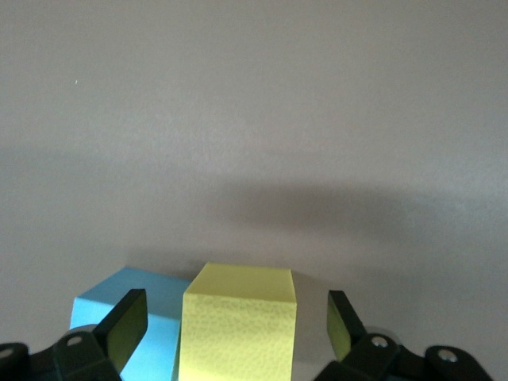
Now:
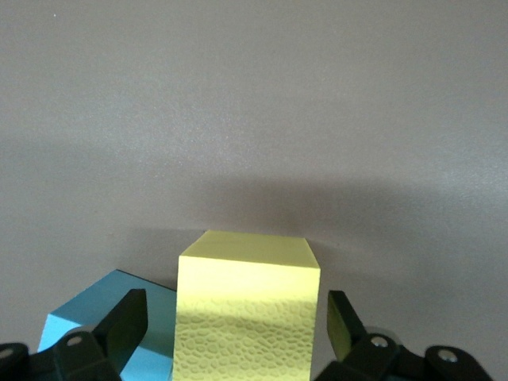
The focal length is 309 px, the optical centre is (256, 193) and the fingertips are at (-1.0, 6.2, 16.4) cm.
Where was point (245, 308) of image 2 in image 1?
[237, 336]
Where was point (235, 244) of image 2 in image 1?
[229, 277]
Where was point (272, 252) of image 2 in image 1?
[260, 287]
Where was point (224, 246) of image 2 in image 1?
[220, 280]
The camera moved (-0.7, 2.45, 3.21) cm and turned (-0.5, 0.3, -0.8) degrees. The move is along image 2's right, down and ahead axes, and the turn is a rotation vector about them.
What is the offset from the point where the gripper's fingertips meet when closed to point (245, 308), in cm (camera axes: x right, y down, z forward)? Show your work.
Same point in image 1: (237, 336)
Lens distortion: small
With the camera's turn undone = (237, 336) rotated by (0.5, -0.3, 0.8) degrees = (233, 332)
Shift in y = 332 − 308 = 24 px
Pixels from centre = 332 − 193 = 139 px
Depth = (focal length × move down − pixels from centre × move ahead) ÷ shift = (309 × 2.45 − 139 × 3.21) ÷ 24 = (757.05 − 446.19) ÷ 24 = 310.86 ÷ 24 = 13.0 cm
Right of the camera = (x − centre x) × depth ÷ focal length = (245 − 256) × 13.0 ÷ 309 = -0.5 cm
Down from the camera = (y − centre y) × depth ÷ focal length = (308 − 193) × 13.0 ÷ 309 = 4.8 cm
Offset = (right, down, depth) − fingertips = (-0.5, 4.8, 13.0) − (-1.0, 6.2, 16.4) = (0.5, -1.4, -3.4) cm
Would closing now pinch that exact spot? maybe
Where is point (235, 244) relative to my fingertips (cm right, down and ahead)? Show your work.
Same point in image 1: (229, 277)
Lens distortion: small
With the camera's turn undone = (229, 277) rotated by (0.5, -0.3, 0.8) degrees = (226, 274)
Shift in y = 274 − 244 = 30 px
Pixels from centre = 274 − 193 = 81 px
Depth = (focal length × move down − pixels from centre × move ahead) ÷ shift = (309 × 2.45 − 81 × 3.21) ÷ 30 = (757.05 − 260.01) ÷ 30 = 497.04 ÷ 30 = 16.6 cm
Right of the camera = (x − centre x) × depth ÷ focal length = (235 − 256) × 16.6 ÷ 309 = -1.1 cm
Down from the camera = (y − centre y) × depth ÷ focal length = (244 − 193) × 16.6 ÷ 309 = 2.7 cm
Offset = (right, down, depth) − fingertips = (-1.1, 2.7, 16.6) − (-1.0, 6.2, 16.4) = (-0.1, -3.5, 0.2) cm
Would closing now pinch that exact spot? no
